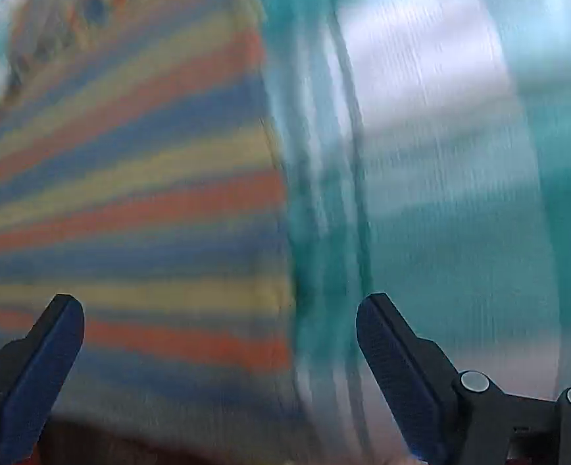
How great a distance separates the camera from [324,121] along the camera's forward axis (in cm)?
17.8

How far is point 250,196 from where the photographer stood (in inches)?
7.67

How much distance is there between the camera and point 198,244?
208 mm

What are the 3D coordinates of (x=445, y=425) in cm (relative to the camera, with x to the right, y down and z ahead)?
(3.4, 3.9, 7.2)

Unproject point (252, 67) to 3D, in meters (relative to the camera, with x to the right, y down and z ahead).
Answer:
(-0.016, -0.087, 0.202)

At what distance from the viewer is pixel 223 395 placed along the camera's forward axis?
18.5cm

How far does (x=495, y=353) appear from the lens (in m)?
0.12

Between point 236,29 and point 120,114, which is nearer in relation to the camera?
point 236,29

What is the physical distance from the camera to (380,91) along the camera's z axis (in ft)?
0.55

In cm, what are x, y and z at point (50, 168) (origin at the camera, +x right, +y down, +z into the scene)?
(-18.8, -4.9, 28.5)

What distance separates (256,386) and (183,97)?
0.541ft

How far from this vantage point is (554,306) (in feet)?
0.37

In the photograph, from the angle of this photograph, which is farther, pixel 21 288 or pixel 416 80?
pixel 21 288

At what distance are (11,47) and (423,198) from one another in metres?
0.49

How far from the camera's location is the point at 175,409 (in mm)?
198

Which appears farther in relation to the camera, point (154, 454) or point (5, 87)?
point (154, 454)

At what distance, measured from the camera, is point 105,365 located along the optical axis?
22.6 cm

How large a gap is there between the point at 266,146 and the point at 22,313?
0.25 meters

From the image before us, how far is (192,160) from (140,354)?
0.12 m

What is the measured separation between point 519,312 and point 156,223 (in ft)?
0.62

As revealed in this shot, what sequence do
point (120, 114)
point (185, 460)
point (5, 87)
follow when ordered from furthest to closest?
point (185, 460) → point (5, 87) → point (120, 114)

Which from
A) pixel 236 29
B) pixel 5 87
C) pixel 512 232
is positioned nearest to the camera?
pixel 512 232

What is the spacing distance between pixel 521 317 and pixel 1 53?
575 millimetres
